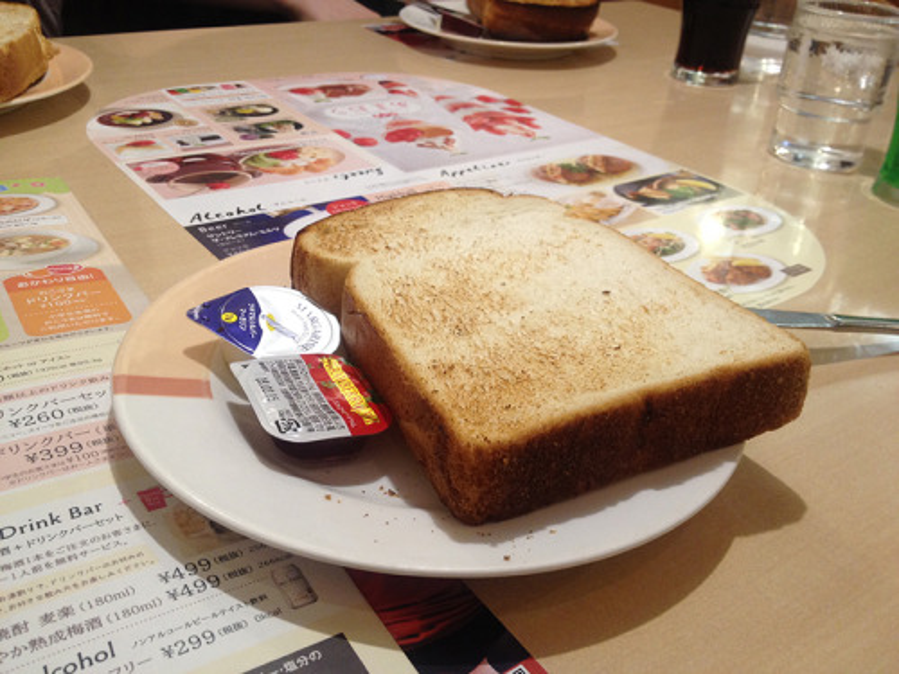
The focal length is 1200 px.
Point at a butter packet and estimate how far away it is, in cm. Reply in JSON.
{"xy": [270, 322], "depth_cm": 35.6}
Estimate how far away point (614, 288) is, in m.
0.37
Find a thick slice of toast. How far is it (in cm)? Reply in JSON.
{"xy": [540, 345], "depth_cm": 33.8}
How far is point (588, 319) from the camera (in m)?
0.35
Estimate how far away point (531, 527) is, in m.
0.30
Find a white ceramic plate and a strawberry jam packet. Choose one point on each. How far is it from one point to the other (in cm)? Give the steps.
White ceramic plate: pixel (351, 489), depth ≈ 31.8 cm
Strawberry jam packet: pixel (311, 403), depth ≈ 32.6 cm
Difference in the image plane ≈ 2.5 cm
Depth difference = 32.6 - 31.8 = 0.8 cm
Total distance = sqrt(difference in the image plane^2 + depth difference^2) = sqrt(2.5^2 + 0.8^2) = 2.6 cm
